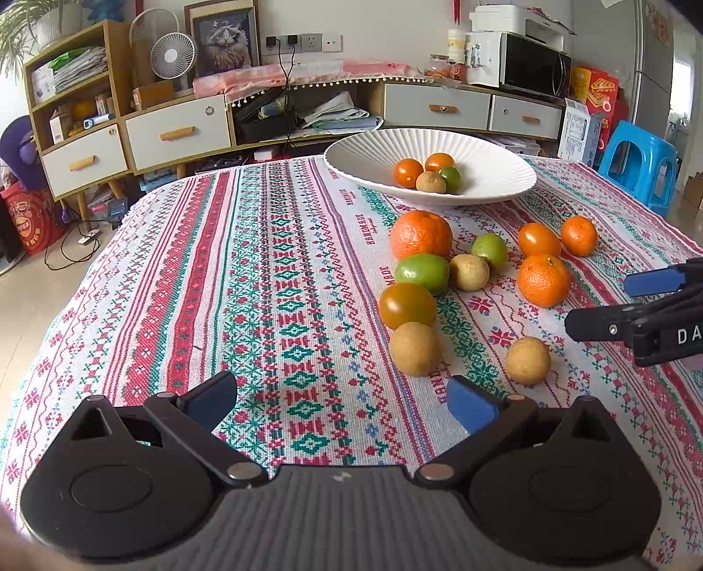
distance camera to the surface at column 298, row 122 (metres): 1.015
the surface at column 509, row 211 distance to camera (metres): 0.293
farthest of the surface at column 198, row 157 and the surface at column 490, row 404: surface at column 198, row 157
